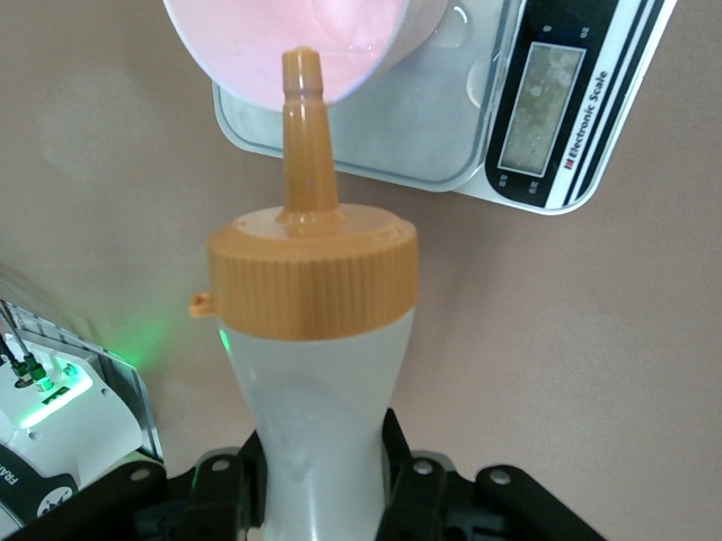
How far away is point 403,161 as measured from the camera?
0.209 meters

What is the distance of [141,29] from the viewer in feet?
0.903

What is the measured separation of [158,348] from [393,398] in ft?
0.863

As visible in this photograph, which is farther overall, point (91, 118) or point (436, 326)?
point (91, 118)

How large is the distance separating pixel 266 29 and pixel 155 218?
25.9 centimetres

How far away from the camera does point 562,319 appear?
25.5 cm

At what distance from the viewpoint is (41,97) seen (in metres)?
0.343

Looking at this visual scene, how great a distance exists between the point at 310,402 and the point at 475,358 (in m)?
0.211

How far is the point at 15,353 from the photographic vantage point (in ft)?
1.773

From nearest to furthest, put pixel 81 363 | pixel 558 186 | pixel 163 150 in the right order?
pixel 558 186, pixel 163 150, pixel 81 363

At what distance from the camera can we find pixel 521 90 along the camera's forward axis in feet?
0.615

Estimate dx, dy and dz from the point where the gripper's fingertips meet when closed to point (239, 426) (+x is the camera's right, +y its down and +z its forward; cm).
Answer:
(-12.2, 10.6, 30.2)

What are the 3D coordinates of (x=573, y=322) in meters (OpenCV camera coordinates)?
(0.122, 0.030, 0.253)

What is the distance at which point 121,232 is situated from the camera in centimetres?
38.6

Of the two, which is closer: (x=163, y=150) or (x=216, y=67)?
(x=216, y=67)

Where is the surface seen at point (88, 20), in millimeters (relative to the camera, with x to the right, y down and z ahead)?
(-184, -168, 289)

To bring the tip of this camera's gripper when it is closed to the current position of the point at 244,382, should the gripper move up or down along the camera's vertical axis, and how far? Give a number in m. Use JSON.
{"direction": "up", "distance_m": 0.033}

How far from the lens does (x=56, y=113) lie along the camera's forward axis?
345 mm

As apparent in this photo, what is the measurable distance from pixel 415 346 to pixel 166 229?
0.735 ft

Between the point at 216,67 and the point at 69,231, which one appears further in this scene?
the point at 69,231

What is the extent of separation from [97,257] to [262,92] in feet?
1.220

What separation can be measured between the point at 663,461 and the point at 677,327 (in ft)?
0.336

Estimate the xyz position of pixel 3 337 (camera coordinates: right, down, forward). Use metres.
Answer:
(-0.491, 0.089, 0.590)

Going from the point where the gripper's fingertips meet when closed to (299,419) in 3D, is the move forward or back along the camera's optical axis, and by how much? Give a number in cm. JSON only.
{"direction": "back", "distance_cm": 5.6}

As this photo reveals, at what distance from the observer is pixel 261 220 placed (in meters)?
0.108

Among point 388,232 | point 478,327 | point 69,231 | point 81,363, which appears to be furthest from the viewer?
point 81,363

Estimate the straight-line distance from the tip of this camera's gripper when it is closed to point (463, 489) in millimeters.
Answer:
62
